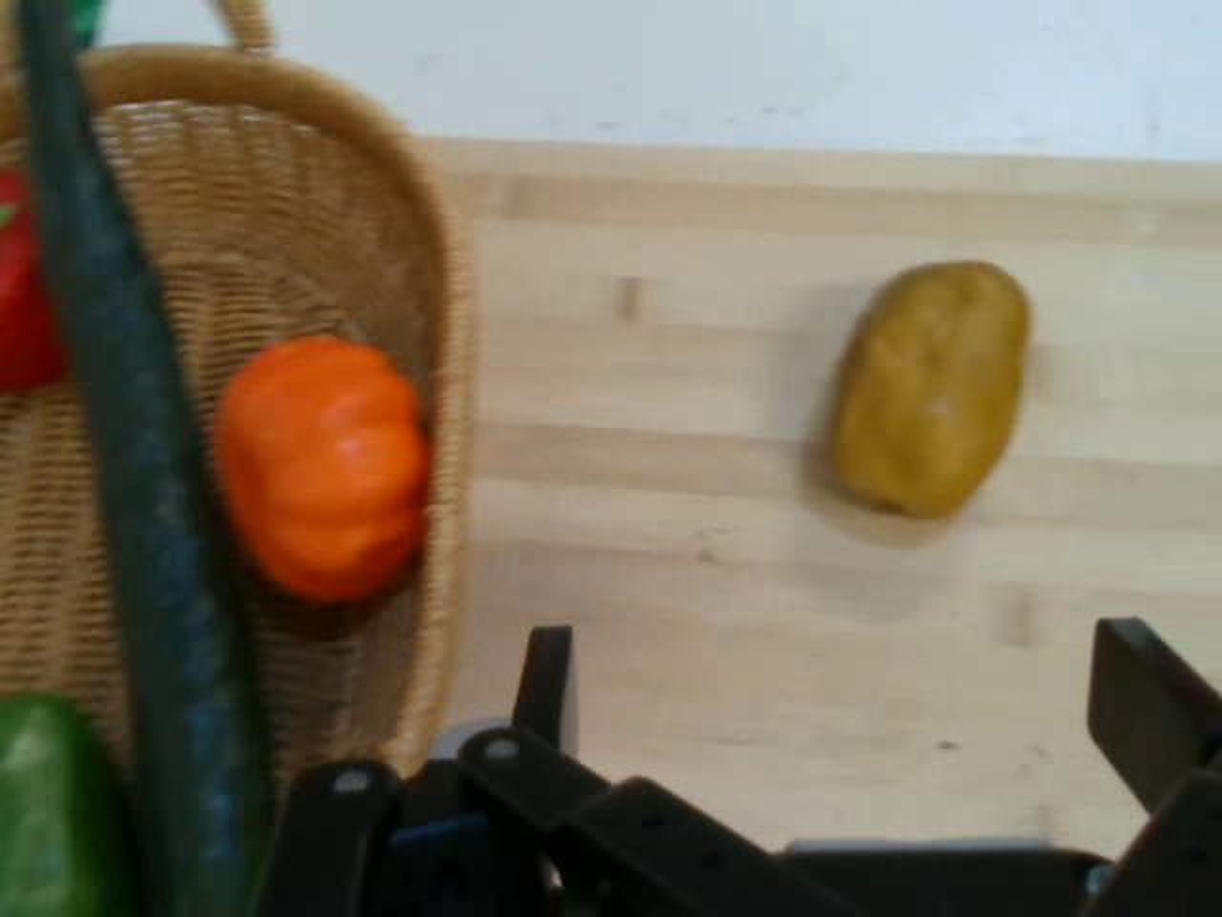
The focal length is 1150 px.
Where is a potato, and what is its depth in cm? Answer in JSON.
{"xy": [930, 388], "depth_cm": 36.5}
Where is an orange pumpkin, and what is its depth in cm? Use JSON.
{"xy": [321, 465], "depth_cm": 34.0}
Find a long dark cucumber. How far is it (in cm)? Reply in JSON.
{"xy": [144, 518], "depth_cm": 36.0}
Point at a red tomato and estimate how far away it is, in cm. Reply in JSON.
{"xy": [23, 287], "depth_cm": 39.8}
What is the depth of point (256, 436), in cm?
34.7
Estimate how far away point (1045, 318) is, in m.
0.437
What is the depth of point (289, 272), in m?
0.466
